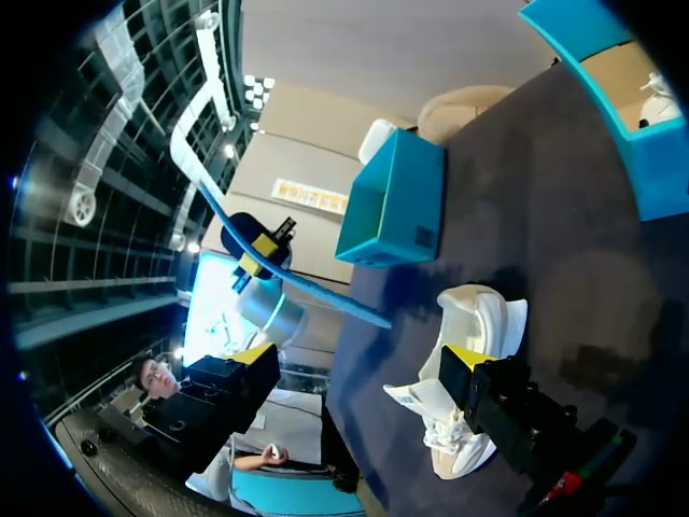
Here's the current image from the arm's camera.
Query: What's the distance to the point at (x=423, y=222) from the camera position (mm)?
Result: Its depth is about 464 millimetres.
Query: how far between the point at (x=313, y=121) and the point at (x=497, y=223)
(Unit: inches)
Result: 89.9 inches or so.
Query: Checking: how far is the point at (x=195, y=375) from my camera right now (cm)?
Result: I'd say 6.2 centimetres.
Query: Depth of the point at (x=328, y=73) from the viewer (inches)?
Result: 45.6 inches from the camera.
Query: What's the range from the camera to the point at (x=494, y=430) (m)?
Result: It's roughly 0.050 metres from the lens.
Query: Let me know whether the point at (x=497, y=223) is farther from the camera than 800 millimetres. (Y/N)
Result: N
